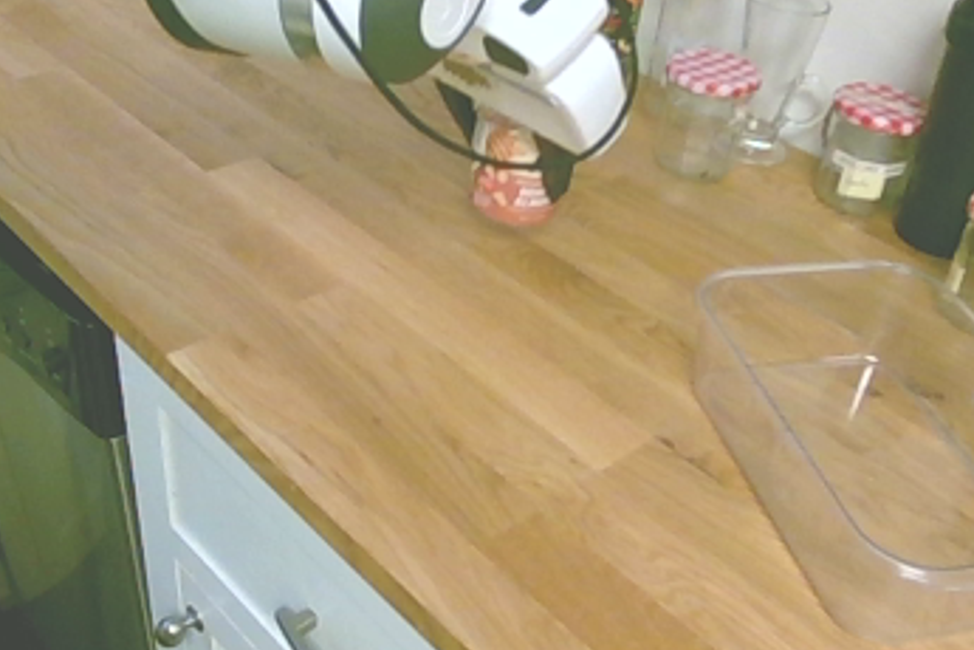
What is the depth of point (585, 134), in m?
0.679
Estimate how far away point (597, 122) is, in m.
0.680
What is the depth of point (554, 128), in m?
0.705
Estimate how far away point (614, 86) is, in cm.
67.6
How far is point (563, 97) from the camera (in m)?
0.654
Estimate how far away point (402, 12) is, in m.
0.534
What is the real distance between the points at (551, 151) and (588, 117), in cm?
8.1
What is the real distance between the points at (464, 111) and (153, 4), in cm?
26.3
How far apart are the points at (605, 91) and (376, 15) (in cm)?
18.8
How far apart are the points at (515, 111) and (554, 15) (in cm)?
9.5
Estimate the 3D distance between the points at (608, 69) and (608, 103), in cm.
2.2
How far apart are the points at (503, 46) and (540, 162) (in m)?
0.148
